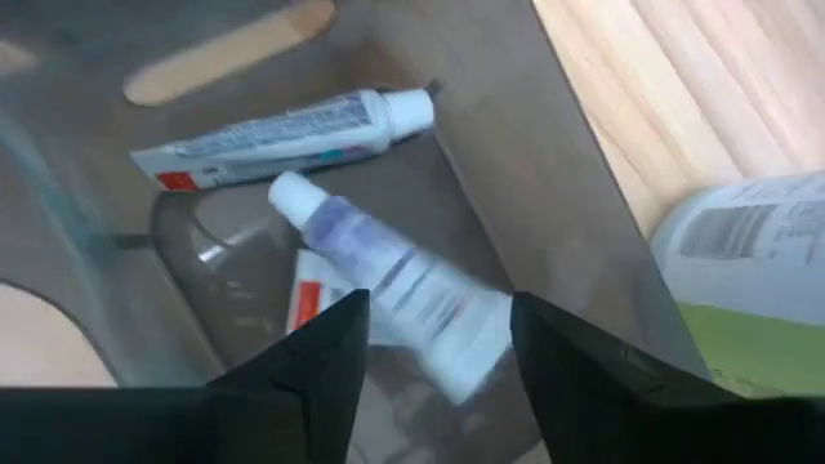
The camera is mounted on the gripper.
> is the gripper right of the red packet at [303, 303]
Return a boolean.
True
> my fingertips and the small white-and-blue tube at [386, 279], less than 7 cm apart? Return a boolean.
True
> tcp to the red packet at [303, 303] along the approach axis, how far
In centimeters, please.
Along the gripper's pointing direction, the red packet at [303, 303] lies ahead of the fingertips by 4 cm.
